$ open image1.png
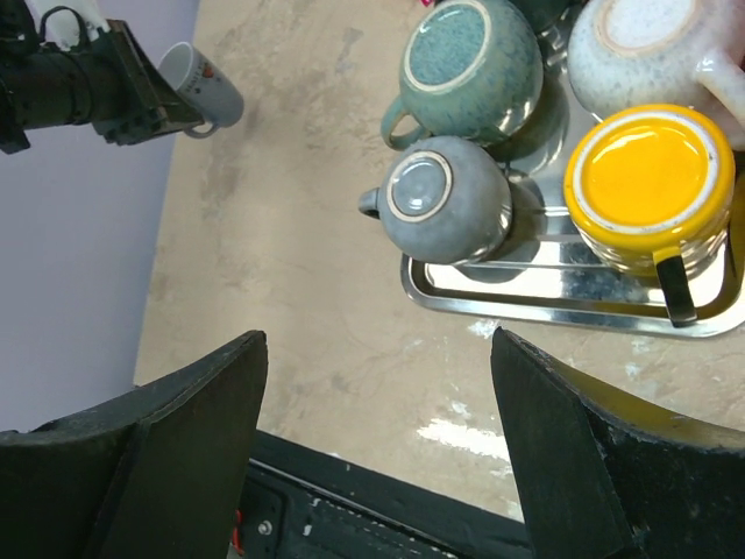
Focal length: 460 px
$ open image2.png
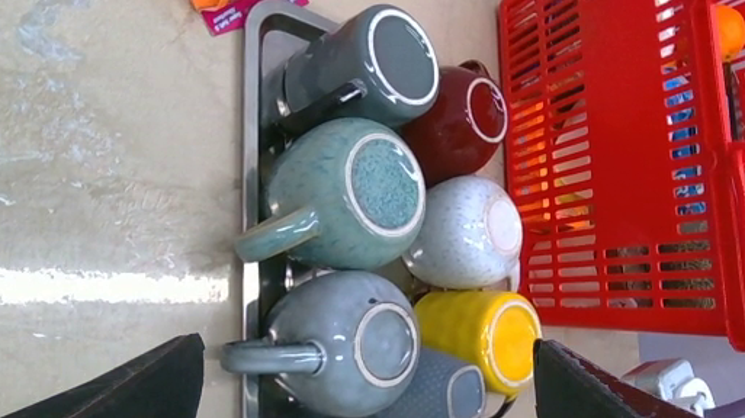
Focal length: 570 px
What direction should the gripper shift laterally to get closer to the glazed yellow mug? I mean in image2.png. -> Right.
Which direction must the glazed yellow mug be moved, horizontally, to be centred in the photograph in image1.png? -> Left.
